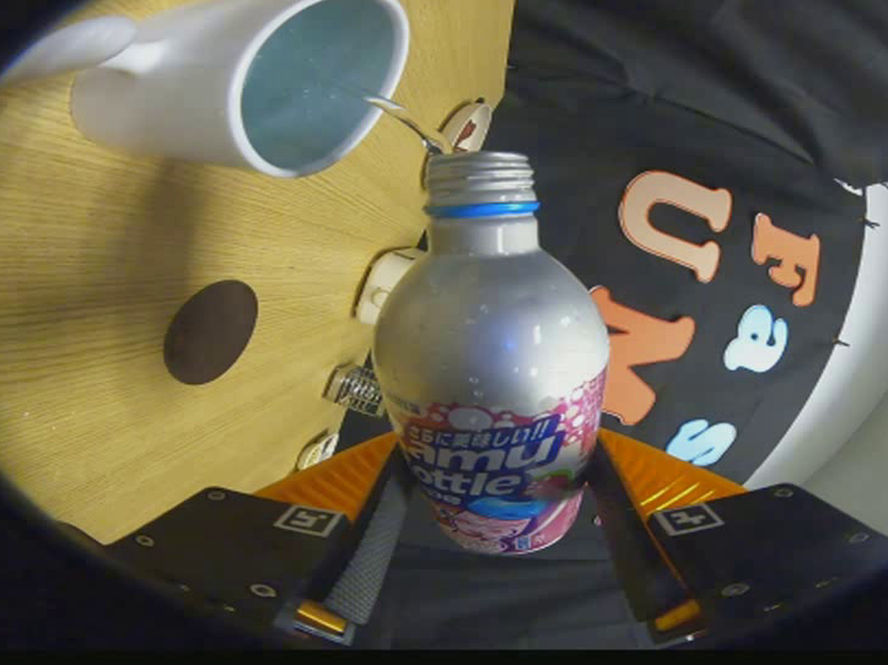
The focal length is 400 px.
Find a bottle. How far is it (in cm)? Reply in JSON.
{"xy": [493, 338], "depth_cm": 8.7}
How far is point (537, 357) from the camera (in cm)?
8.9
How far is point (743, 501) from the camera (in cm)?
7.2
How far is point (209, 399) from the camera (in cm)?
28.8
